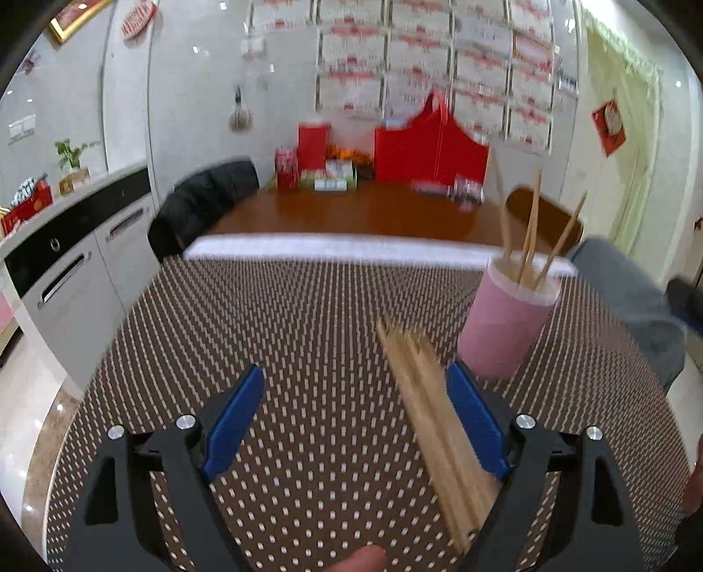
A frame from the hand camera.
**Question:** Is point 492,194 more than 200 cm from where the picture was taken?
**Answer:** No

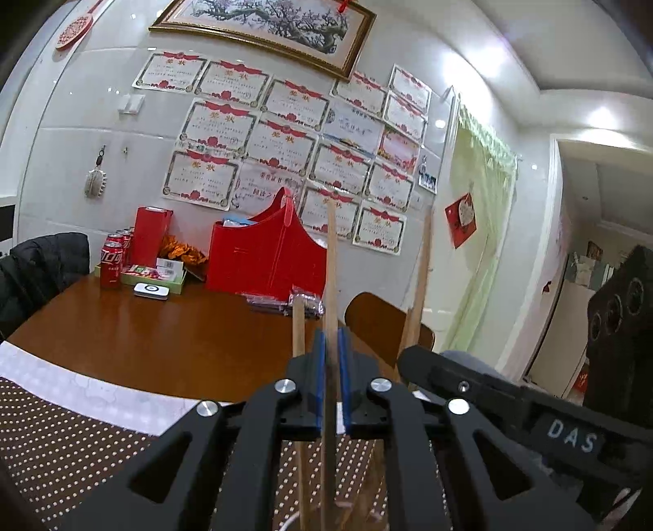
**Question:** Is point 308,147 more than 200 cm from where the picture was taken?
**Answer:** No

